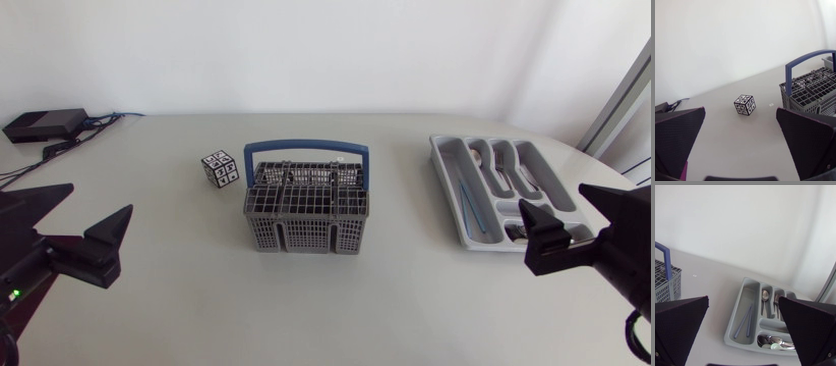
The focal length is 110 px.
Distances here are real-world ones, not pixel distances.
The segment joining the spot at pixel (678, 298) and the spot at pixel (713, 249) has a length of 49.2 centimeters.
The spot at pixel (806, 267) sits 79.1 centimeters from the camera.
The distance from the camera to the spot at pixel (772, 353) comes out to 26.1 centimeters.
